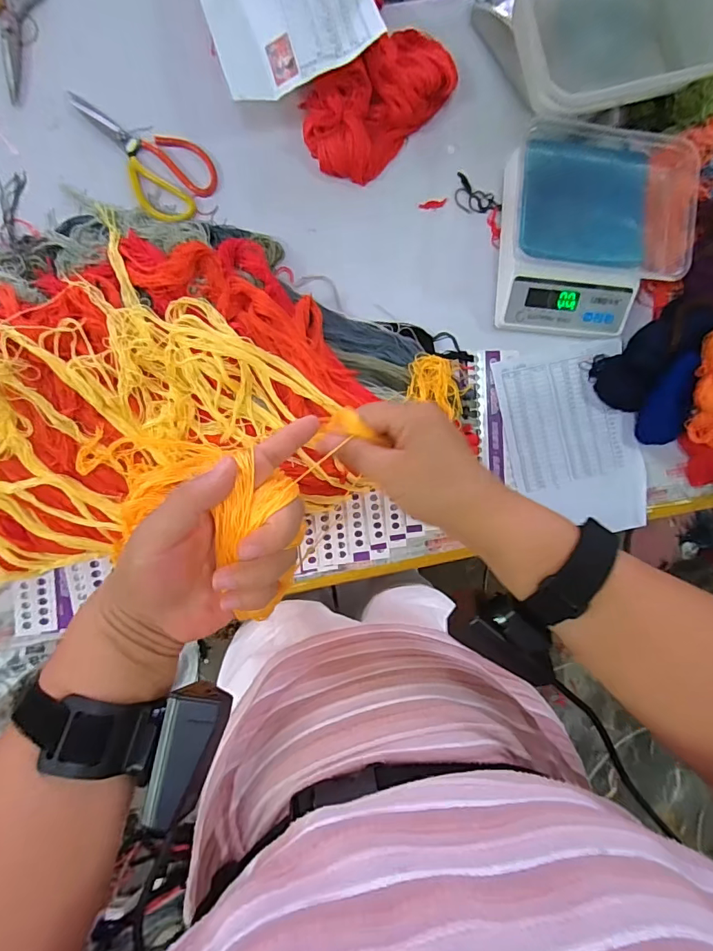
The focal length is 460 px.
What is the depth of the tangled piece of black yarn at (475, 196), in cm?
66.6
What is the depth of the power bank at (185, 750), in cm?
25.7
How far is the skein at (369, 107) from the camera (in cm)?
61.8
